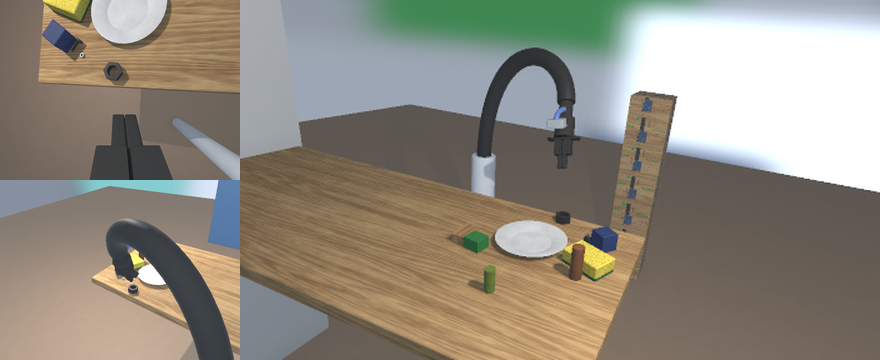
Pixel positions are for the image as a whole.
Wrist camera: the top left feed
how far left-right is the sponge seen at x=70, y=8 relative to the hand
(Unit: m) 0.114m to the left
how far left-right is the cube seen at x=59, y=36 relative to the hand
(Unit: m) 0.136m to the left
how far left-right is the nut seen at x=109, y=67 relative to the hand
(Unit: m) 0.025m to the left
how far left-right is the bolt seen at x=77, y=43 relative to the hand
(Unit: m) 0.107m to the left
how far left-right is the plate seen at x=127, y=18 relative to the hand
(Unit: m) 0.018m to the right
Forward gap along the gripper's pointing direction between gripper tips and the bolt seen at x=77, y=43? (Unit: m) 0.193m
